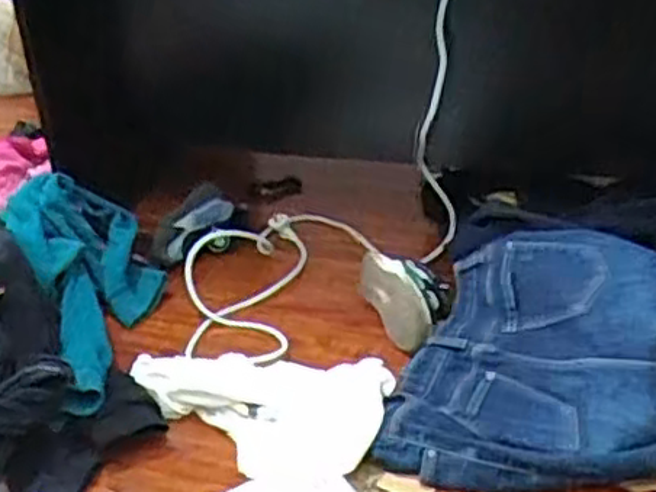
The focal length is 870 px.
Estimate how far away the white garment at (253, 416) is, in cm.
107.6
